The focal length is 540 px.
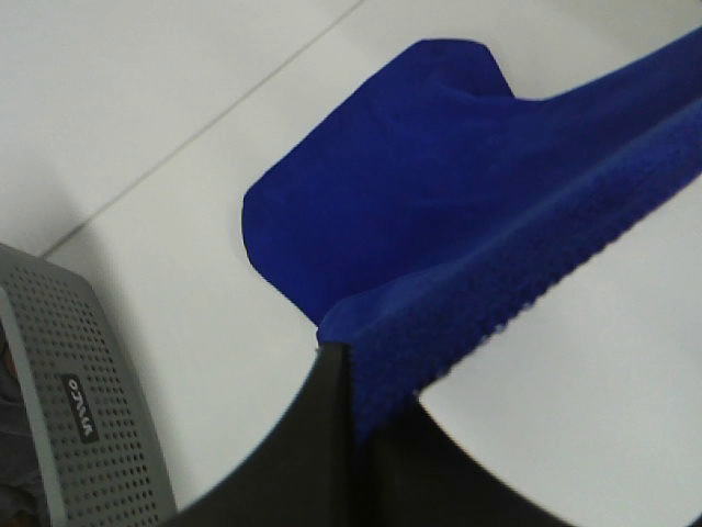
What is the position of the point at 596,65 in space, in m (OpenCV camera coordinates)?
(0.244, -0.172, 0.538)

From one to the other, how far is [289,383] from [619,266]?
0.31 m

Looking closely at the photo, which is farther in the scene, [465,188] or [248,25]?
[248,25]

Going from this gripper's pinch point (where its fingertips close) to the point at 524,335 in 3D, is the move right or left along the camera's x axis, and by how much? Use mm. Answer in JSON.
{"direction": "right", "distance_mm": 154}

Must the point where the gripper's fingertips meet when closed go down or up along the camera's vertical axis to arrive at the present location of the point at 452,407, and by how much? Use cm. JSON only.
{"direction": "down", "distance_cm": 11.3}

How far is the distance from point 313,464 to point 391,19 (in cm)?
59.8

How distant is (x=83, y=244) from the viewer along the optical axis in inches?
23.25

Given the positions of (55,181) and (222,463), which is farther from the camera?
(55,181)

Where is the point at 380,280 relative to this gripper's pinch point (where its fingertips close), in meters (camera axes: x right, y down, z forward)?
(0.029, 0.006, 0.381)

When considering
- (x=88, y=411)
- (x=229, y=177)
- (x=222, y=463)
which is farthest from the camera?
(x=229, y=177)

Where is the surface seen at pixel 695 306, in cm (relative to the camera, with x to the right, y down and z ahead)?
(29.0, 5.6, 45.7)

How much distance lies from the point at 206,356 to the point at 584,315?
34.8cm

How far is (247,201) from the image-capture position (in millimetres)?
564

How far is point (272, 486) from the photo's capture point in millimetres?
67

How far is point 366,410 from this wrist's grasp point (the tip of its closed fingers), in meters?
0.03

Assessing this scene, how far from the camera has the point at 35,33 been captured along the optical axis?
0.69m

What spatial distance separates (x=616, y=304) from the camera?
18.46 inches

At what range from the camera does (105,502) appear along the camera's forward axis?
0.40 meters

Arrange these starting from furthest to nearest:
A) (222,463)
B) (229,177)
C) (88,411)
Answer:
(229,177), (222,463), (88,411)

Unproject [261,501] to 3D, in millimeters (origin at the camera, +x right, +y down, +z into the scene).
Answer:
(-10, 30, 63)

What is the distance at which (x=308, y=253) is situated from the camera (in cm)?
52.8

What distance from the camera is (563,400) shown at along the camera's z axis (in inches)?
17.92

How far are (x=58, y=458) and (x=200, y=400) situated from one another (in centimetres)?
15.6

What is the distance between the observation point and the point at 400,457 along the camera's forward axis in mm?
74

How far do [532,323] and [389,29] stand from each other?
1.141 ft

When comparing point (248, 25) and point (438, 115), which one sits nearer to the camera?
point (438, 115)

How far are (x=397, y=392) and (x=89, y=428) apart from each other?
402 mm
